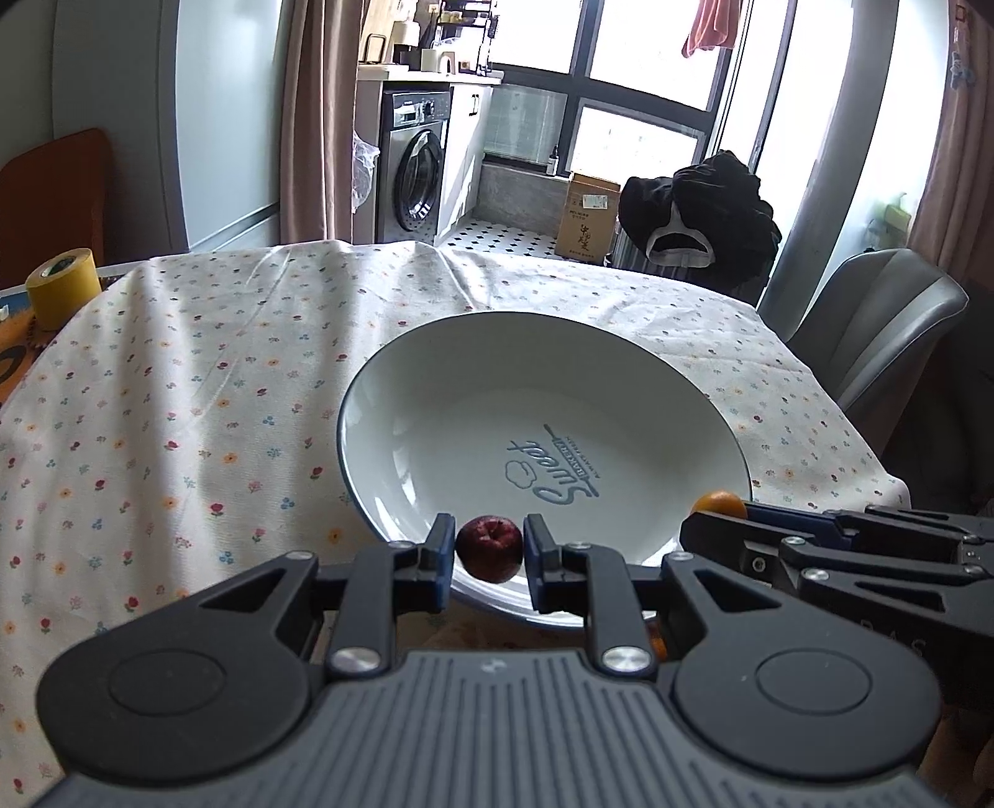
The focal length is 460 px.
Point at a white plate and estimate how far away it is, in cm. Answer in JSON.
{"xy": [435, 398], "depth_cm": 25.1}
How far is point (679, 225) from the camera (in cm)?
103.2
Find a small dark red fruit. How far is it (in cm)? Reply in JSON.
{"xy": [489, 547], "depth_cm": 12.5}
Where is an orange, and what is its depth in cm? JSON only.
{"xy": [720, 503], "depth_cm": 15.9}
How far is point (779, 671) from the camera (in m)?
0.049
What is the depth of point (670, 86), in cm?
195.0
